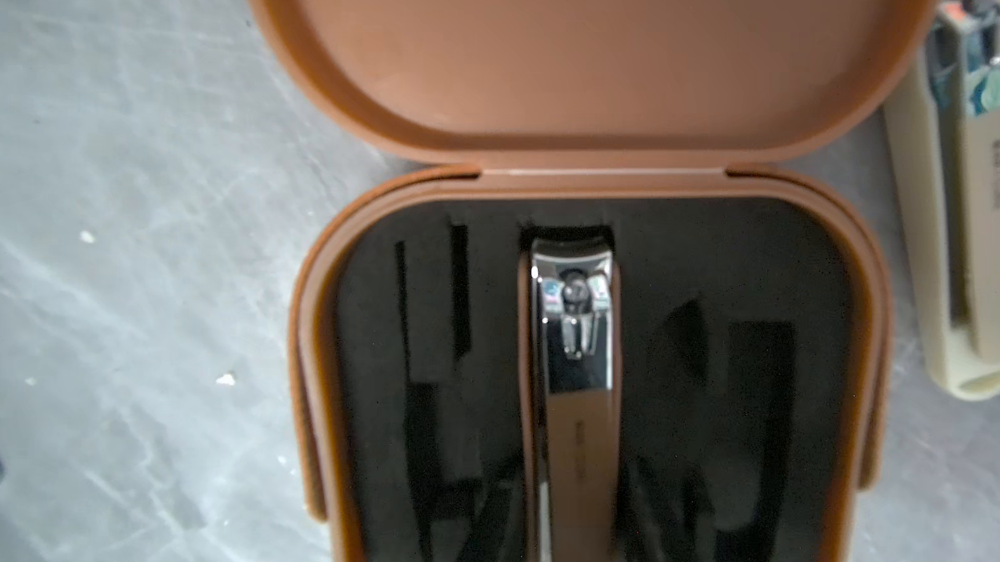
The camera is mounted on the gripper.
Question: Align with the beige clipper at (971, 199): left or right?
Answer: Right.

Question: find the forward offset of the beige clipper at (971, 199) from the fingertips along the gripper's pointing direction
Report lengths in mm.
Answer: 8 mm.

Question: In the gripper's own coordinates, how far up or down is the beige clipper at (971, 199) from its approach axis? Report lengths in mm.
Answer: 61 mm up.

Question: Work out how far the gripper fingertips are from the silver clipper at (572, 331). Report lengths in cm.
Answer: 4.8 cm.

